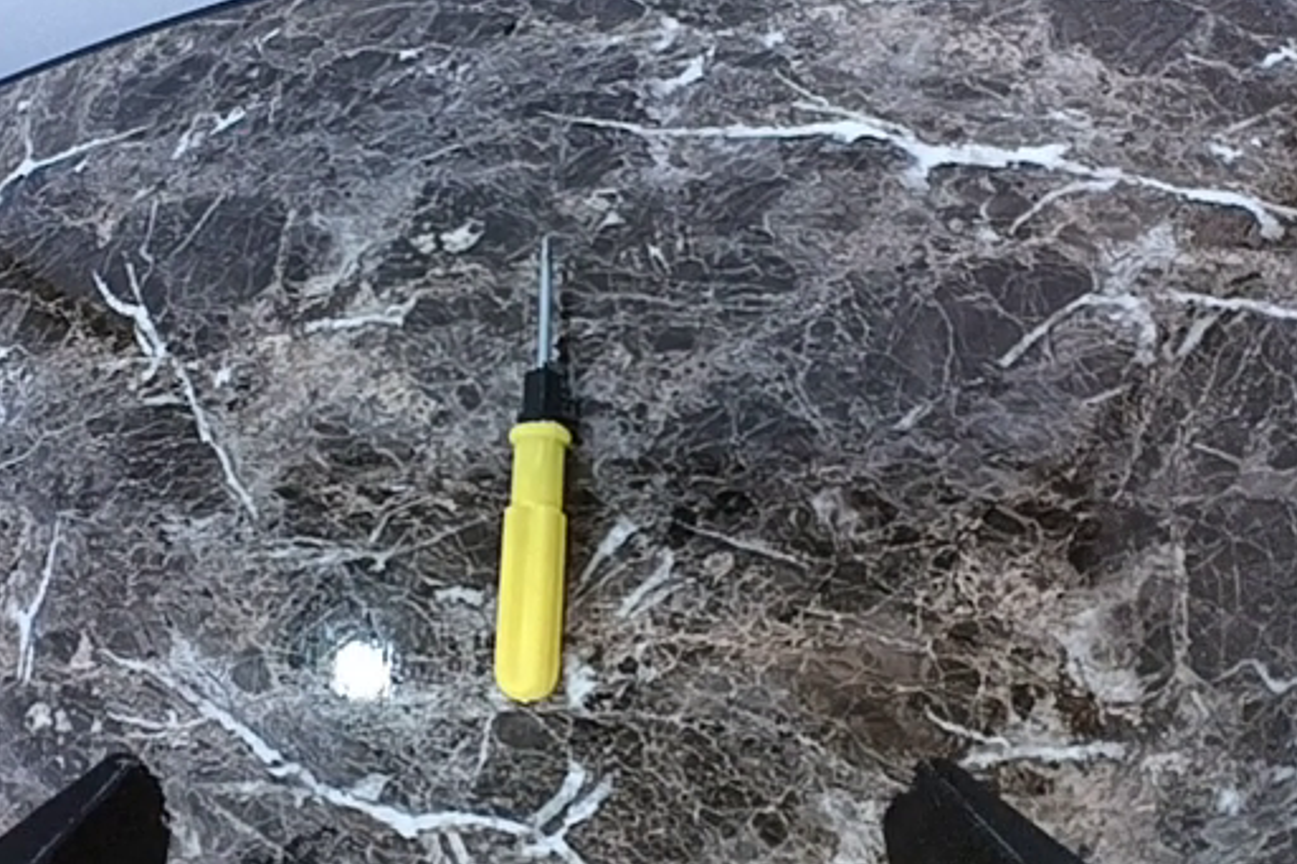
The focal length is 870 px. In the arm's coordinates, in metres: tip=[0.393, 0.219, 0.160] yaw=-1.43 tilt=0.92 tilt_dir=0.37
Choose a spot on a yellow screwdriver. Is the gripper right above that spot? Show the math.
Yellow screwdriver: at (533, 528)
Going straight down, the gripper lands at: (691, 781)
Offset right in the image: about -0.040 m
Offset up in the image: about 0.074 m
Image right, in the arm's axes = (cos(yaw), sin(yaw)) = (cos(-1.43), sin(-1.43)) = (0.140, -0.990)
Image up, in the arm's axes = (-sin(yaw), cos(yaw)) = (0.990, 0.140)
Move = offset right * image right + offset up * image up = -0.040 * (0.140, -0.990) + 0.074 * (0.990, 0.140) = (0.068, 0.050) m
Goal = tip + move = (0.393, 0.219) + (0.068, 0.050) = (0.461, 0.269) m
Length of the move = sqrt(0.068^2 + 0.050^2) = 0.084 m
Lined up (within 0.02 m)? 0.084 >= 0.02, so no
